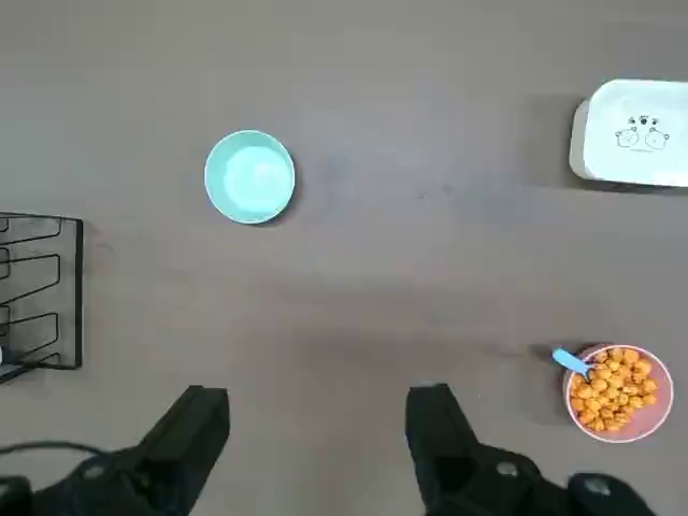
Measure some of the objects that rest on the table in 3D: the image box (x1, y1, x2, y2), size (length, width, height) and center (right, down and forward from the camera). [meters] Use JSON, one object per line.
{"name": "turquoise bowl", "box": [204, 130, 296, 224], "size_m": [0.119, 0.114, 0.036], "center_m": [-0.127, -0.109, 0.570]}

